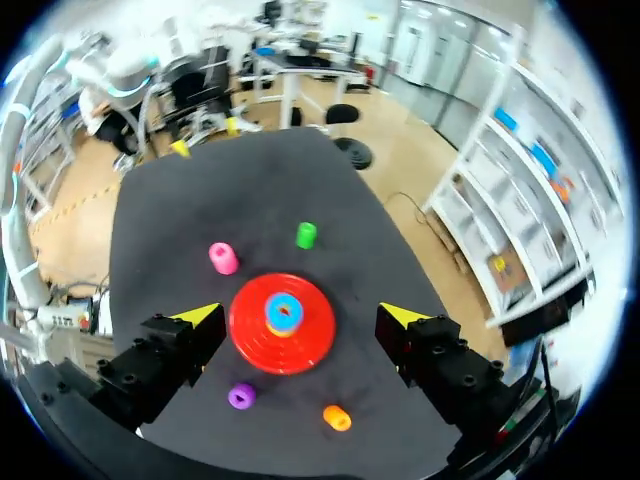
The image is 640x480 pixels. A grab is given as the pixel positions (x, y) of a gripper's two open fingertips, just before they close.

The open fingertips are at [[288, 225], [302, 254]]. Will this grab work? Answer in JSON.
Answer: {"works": false, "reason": "slips"}

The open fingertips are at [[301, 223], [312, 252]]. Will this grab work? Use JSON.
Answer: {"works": true}

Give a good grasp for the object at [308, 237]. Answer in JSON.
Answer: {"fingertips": [[293, 235], [319, 241]]}

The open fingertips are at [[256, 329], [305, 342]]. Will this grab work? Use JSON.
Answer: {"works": false, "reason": "slips"}

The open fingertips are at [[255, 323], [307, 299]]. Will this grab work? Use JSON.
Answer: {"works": true}

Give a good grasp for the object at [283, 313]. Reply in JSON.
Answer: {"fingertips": [[259, 311], [308, 319]]}

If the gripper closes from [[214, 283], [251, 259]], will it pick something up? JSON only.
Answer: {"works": false, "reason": "slips"}

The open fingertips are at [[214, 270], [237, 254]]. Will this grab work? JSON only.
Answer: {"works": true}

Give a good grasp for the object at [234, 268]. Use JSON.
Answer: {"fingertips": [[210, 267], [239, 252]]}

